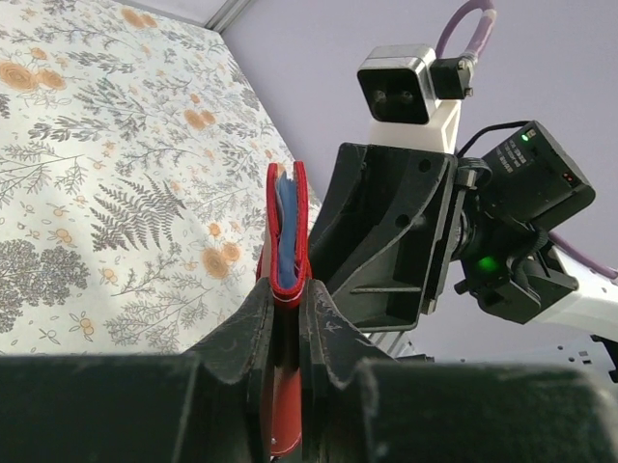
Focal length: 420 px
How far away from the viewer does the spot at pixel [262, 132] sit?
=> I'd estimate 83.2 cm.
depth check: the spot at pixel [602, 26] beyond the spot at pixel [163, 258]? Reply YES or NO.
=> YES
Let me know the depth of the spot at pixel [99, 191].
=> Depth: 46.8 cm.
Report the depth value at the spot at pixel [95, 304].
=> Around 40.0 cm.
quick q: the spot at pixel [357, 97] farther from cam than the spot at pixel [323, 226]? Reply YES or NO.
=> YES
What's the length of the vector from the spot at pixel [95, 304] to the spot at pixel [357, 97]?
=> My estimate is 62.7 cm.
